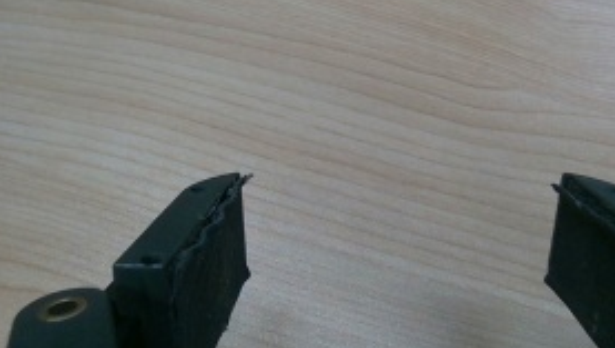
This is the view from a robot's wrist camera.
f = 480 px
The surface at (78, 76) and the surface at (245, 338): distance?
113 millimeters
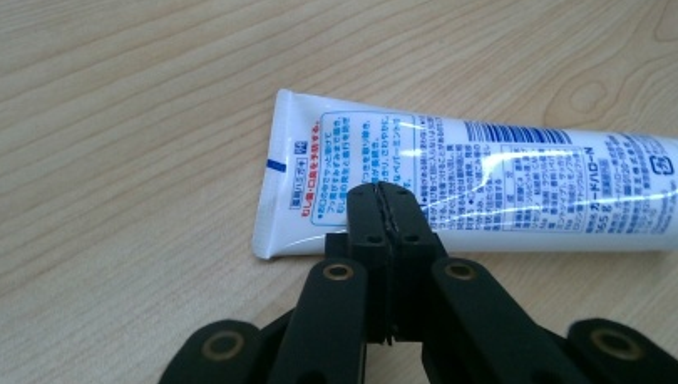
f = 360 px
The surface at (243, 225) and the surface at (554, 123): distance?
138 millimeters
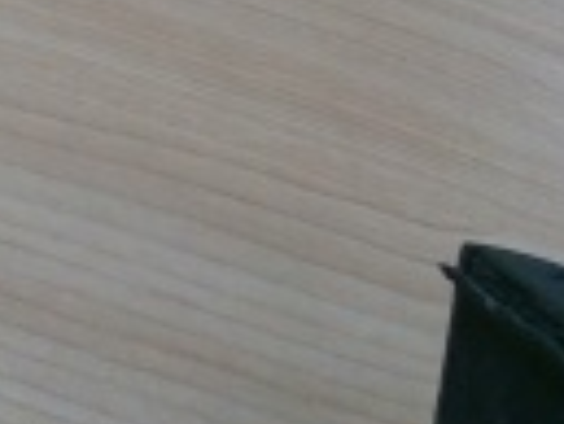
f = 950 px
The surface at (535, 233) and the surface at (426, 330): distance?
36 millimeters
